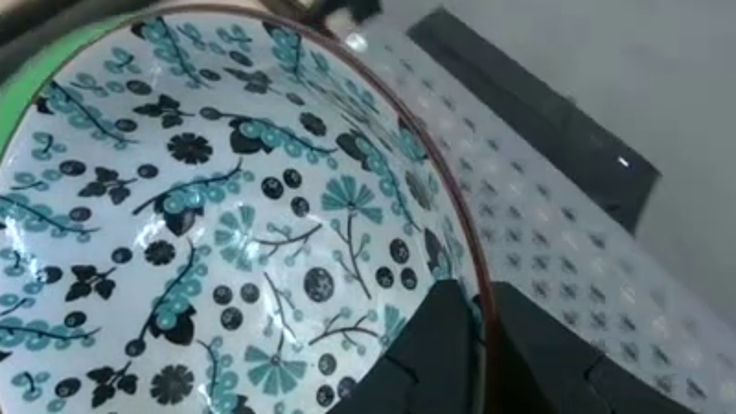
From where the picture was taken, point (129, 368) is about 0.160 m away.
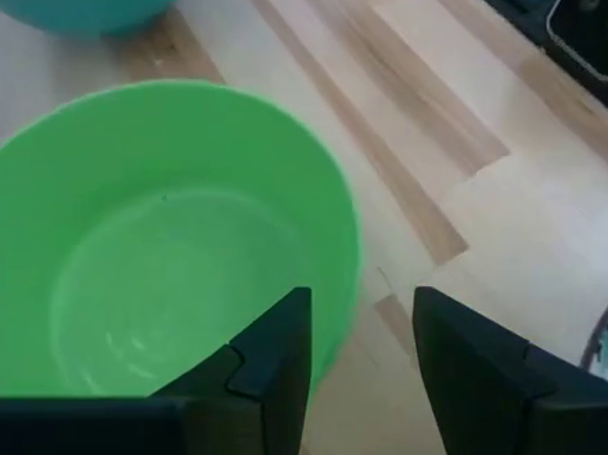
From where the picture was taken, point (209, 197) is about 0.175 m away.
